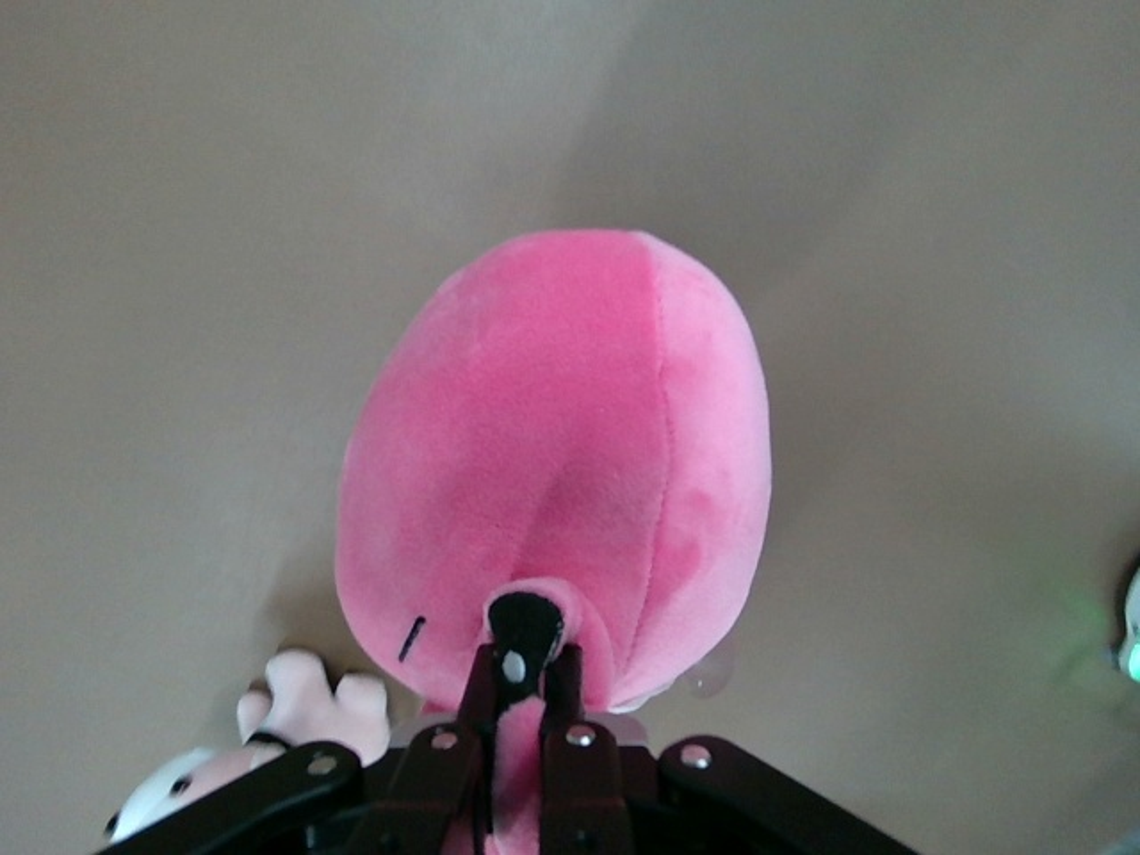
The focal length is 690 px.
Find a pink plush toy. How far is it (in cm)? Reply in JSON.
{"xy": [560, 444], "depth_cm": 16.6}
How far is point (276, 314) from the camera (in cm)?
42.5
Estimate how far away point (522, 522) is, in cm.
16.5
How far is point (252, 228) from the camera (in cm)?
40.4
